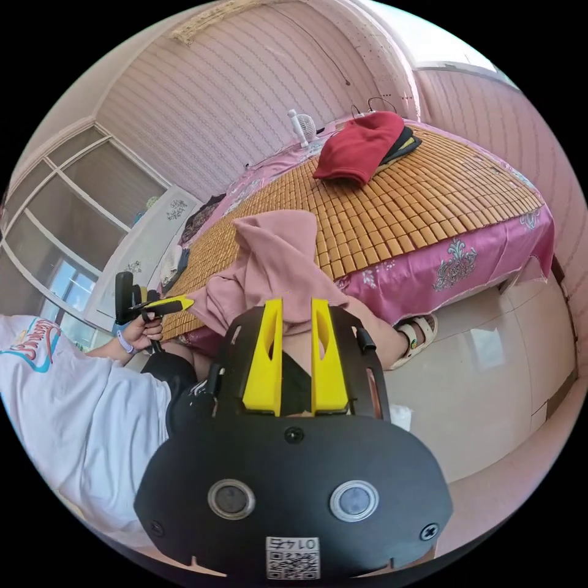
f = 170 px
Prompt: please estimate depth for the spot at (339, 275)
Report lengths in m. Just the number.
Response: 0.323

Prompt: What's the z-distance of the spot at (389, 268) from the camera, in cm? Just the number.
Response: 29.2

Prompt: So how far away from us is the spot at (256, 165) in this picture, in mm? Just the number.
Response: 1449

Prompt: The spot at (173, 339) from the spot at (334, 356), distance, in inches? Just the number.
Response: 31.5

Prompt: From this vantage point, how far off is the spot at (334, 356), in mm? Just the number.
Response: 76

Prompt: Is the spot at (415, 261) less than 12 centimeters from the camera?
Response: nope

